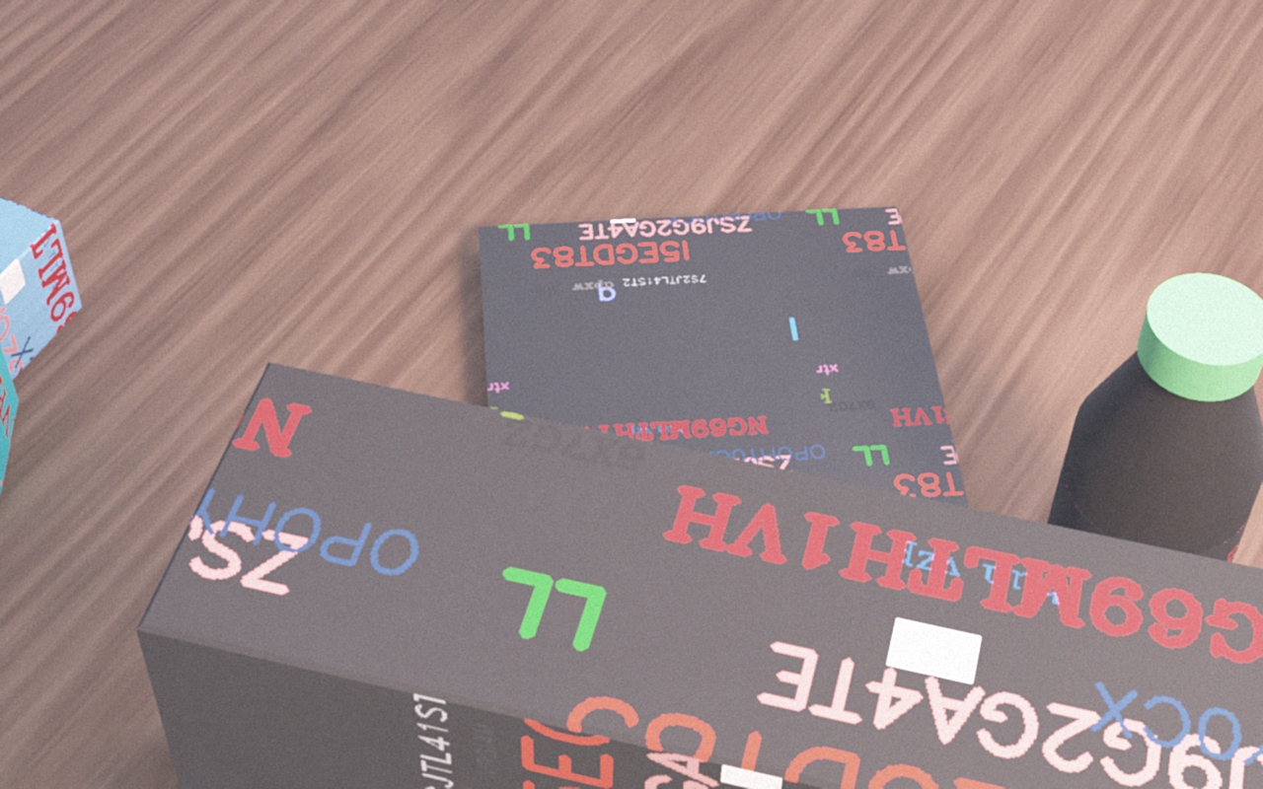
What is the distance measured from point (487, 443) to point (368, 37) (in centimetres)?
52.2

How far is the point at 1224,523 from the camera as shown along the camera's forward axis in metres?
0.54

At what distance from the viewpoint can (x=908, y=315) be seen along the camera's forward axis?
70.6 cm

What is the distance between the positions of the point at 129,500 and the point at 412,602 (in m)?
0.39

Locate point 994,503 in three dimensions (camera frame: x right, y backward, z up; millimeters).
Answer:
(114, -674, -34)

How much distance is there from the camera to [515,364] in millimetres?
689

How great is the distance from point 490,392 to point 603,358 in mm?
38

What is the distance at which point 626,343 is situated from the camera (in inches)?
27.40

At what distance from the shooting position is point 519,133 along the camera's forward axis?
782 millimetres

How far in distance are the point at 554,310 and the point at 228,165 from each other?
145 millimetres

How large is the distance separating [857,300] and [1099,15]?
198 millimetres

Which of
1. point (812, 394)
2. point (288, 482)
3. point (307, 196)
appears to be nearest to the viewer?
point (288, 482)

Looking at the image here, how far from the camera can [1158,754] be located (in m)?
0.29

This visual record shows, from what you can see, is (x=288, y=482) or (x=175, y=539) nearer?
(x=288, y=482)

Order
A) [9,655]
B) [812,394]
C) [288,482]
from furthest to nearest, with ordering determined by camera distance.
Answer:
[812,394], [9,655], [288,482]

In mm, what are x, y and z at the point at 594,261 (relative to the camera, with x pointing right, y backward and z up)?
(-12, -720, 44)

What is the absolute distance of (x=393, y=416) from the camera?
1.059ft

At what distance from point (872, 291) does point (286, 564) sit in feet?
1.42

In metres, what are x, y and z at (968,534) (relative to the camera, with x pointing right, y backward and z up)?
(0.049, -0.310, -0.020)

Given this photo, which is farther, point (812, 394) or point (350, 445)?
point (812, 394)

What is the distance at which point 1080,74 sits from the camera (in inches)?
31.81

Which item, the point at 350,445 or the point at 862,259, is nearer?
the point at 350,445

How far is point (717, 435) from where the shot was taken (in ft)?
2.20
